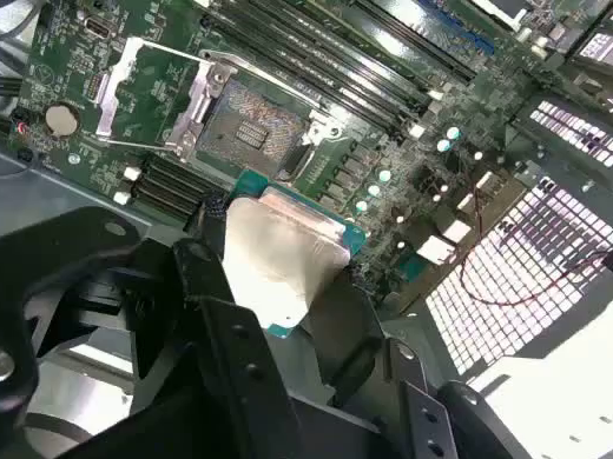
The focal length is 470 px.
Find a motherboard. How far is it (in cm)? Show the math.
Position in the image: (373, 108)
Opposite edges: (24, 151), (505, 151)
Size in the image = 505 − 24 = 481 px
Physical size ≈ 32.5 cm
Depth = focal length × physical size / size in the image = 470 × 32.5 / 481 = 31.8 cm
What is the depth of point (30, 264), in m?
0.083
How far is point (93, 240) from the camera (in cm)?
9.7
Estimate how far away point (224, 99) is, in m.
0.293
